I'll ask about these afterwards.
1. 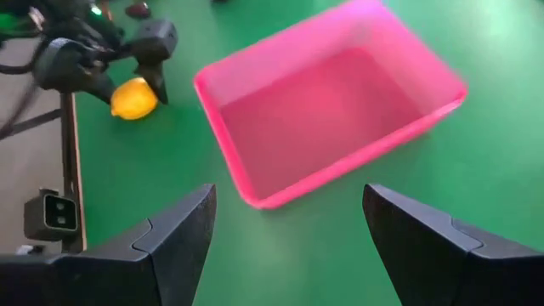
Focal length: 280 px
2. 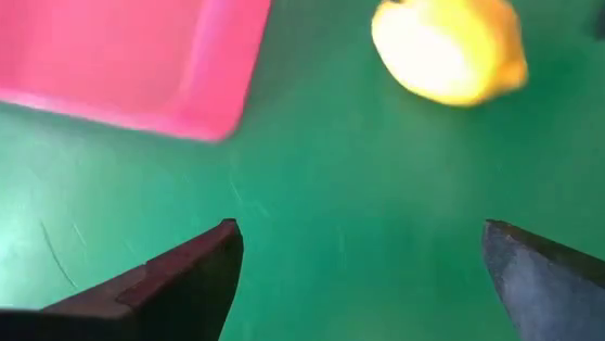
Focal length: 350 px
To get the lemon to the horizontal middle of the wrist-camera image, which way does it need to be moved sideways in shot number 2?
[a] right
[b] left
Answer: b
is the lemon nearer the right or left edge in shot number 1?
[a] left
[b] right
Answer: a
